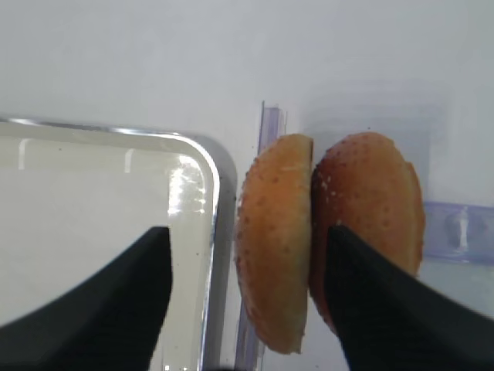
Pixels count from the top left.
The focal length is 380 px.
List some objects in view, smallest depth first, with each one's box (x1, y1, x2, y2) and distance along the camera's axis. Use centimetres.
1. clear plastic strip: [424, 202, 494, 265]; 22.7 cm
2. clear plastic strip: [235, 102, 286, 371]; 23.8 cm
3. white metal tray: [0, 118, 219, 371]; 24.5 cm

